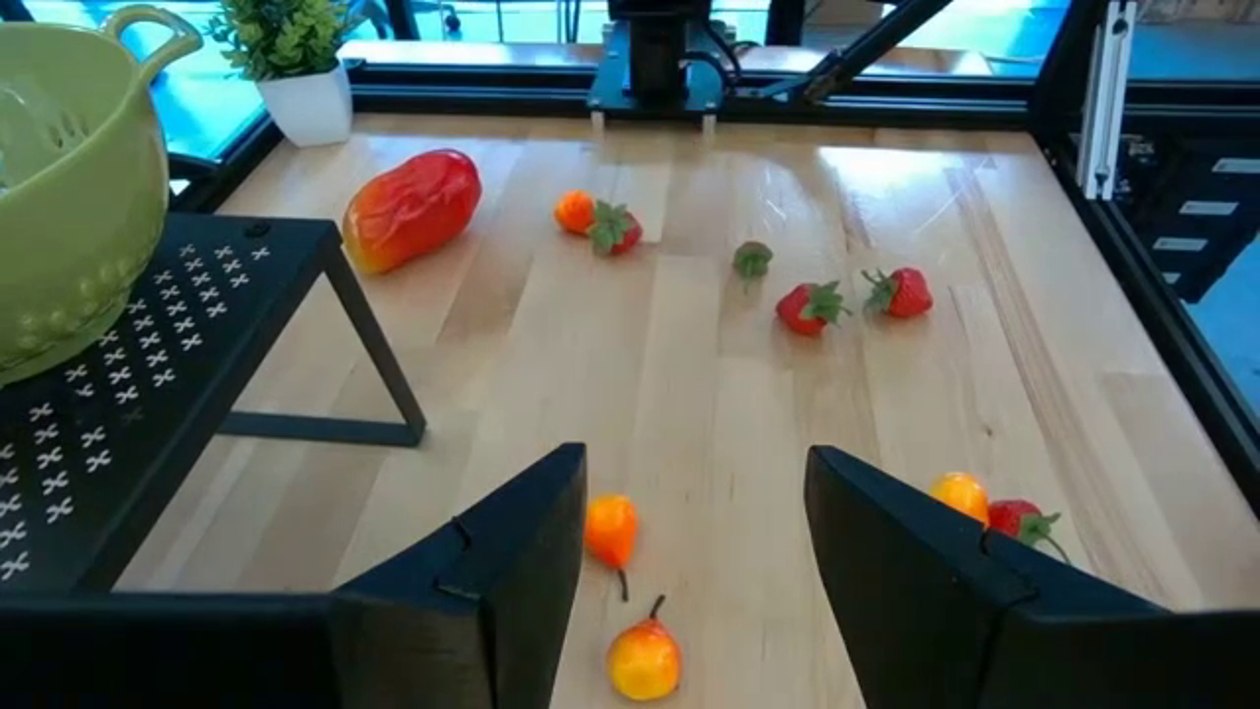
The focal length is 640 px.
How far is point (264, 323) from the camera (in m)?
0.227
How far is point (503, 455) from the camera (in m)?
0.366
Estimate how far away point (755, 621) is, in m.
0.299
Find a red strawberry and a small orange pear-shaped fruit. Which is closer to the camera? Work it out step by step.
Red strawberry: pixel (898, 298), depth ≈ 41.8 cm
Small orange pear-shaped fruit: pixel (644, 656), depth ≈ 26.6 cm
Compare the depths: 26.6 < 41.8
Closer to the camera: small orange pear-shaped fruit
